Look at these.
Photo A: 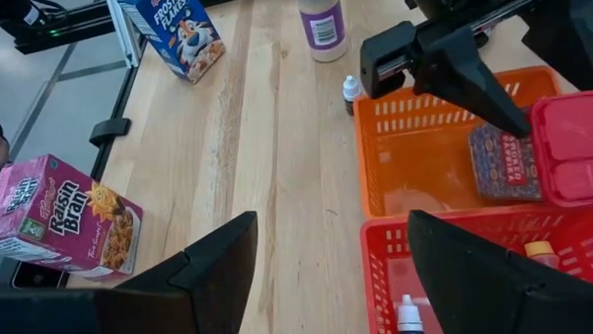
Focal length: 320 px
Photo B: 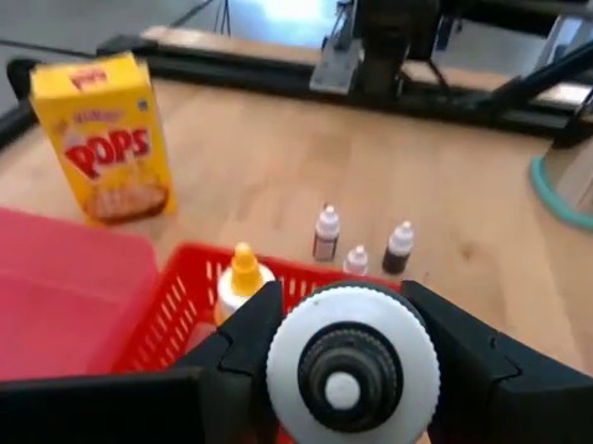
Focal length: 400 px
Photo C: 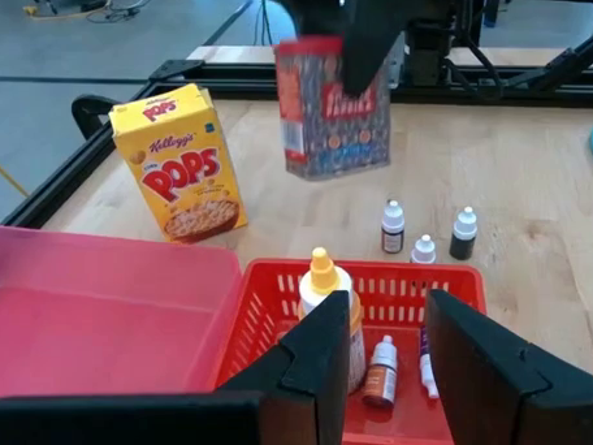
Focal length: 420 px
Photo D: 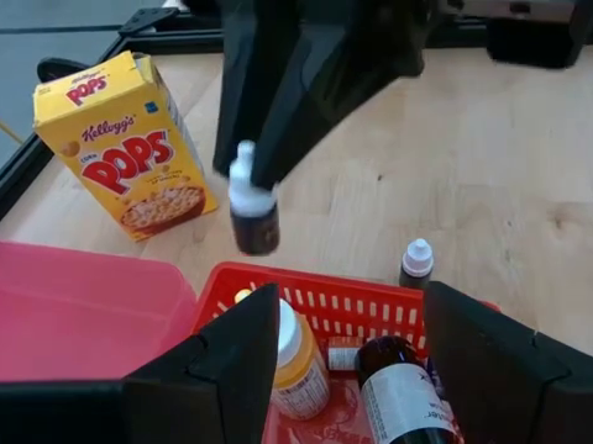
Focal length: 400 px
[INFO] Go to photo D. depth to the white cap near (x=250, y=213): 0.146 m
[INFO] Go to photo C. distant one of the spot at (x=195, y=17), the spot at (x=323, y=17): the spot at (x=195, y=17)
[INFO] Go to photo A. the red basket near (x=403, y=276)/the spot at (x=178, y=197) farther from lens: the spot at (x=178, y=197)
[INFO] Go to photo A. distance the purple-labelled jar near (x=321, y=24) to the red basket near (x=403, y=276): 0.268 m
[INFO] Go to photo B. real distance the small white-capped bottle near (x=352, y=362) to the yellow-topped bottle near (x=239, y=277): 0.119 m
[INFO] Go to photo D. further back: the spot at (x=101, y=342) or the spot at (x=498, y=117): the spot at (x=498, y=117)
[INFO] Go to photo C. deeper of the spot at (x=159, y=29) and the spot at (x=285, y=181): the spot at (x=159, y=29)
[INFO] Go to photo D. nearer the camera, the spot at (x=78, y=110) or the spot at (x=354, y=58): the spot at (x=354, y=58)
